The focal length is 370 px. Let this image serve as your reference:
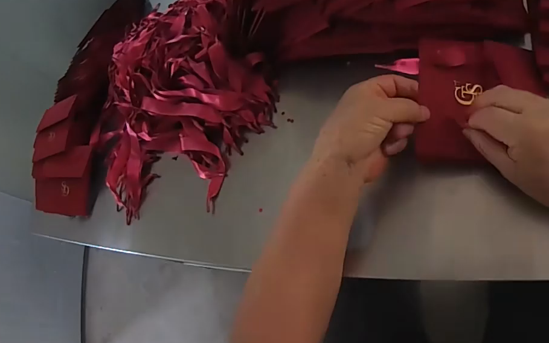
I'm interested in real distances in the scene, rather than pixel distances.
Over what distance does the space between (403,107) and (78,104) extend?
70.9 centimetres

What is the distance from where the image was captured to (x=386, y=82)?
353mm

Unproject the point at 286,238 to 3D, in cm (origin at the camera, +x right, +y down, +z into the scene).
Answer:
(1.0, 5.9, 33.0)

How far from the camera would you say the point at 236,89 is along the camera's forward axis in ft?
1.644

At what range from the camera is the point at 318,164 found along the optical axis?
0.321 meters

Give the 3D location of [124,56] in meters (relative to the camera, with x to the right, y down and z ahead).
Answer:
(-0.296, -0.215, 0.645)

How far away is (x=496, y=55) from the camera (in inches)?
12.89

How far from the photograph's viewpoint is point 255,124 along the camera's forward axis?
50.0 centimetres

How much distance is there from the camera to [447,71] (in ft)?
1.104

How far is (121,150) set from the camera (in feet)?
2.047

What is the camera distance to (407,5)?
1.133ft

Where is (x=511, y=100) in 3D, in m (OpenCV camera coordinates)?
(0.186, -0.061, 0.250)

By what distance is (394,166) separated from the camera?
1.309 ft
